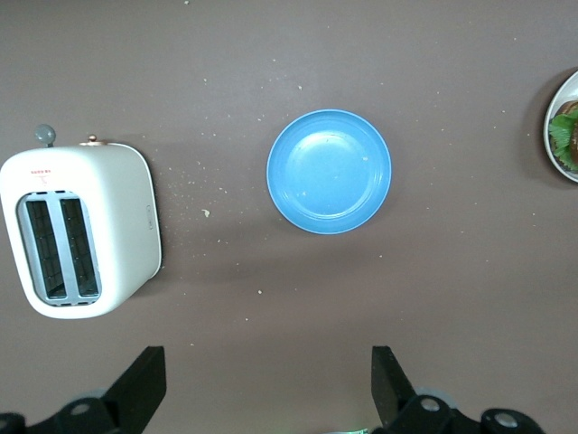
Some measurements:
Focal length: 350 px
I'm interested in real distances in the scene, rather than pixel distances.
the spot at pixel (444,113) distance from the spot at pixel (305,214): 278 mm
the spot at pixel (340,336) distance from lens: 645 mm
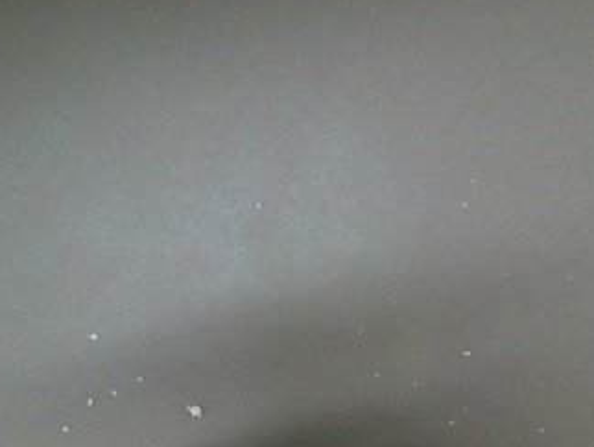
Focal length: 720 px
the spot at pixel (414,218) distance from the spot at pixel (563,348): 95 mm
the spot at pixel (371,326) distance from lens: 331 mm
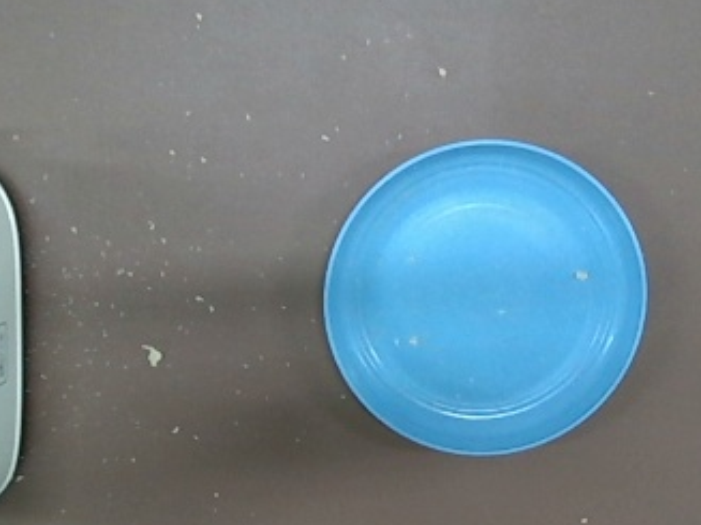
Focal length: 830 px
the spot at pixel (567,371) distance from the spot at pixel (52,472): 344 mm
the spot at pixel (329,508) distance from lens: 553 mm
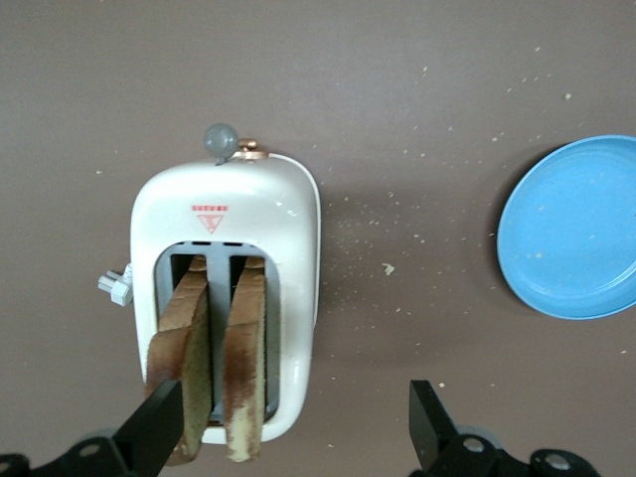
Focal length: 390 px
the spot at pixel (199,26) distance from the spot at pixel (18,211): 279 mm
the spot at pixel (473,50) distance from lens: 375 mm
